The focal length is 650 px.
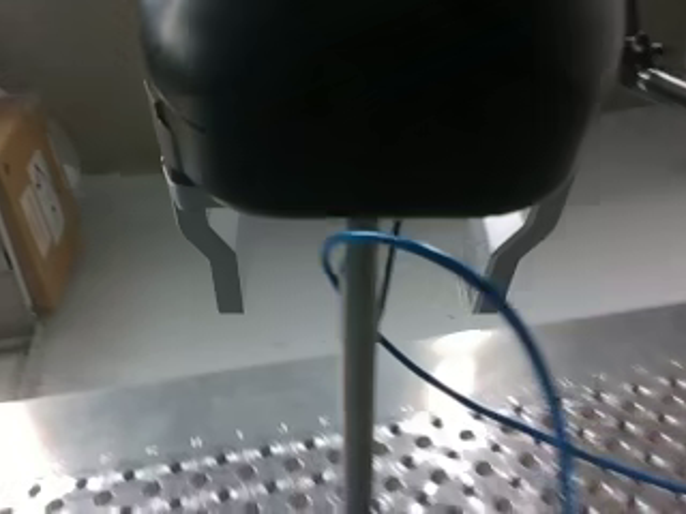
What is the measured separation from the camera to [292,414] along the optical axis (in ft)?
1.014

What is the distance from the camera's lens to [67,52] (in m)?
2.090

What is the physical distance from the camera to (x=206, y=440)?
0.969 ft

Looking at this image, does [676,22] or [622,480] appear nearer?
[622,480]

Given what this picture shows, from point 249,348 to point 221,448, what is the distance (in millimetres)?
1207

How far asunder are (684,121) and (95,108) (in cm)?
218.2

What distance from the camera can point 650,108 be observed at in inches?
107.38

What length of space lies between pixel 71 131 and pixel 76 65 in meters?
0.228

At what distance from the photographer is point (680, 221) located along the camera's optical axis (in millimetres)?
1921

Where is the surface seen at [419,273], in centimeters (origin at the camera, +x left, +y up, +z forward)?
(-20.2, -4.3, 174.6)

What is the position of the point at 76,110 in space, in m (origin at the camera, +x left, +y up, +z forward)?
(0.905, 0.498, 2.188)

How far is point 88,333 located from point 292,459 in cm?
138.0

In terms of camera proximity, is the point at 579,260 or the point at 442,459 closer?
the point at 442,459

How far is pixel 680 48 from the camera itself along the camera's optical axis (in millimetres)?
2511

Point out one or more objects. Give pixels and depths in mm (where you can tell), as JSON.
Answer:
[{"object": "blue cable", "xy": [532, 354]}, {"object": "thin post", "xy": [359, 363], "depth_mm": 199}]

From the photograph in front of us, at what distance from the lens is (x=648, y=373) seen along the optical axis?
33.0 cm

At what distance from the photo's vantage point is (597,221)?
194.6 cm

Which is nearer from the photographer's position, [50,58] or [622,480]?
[622,480]
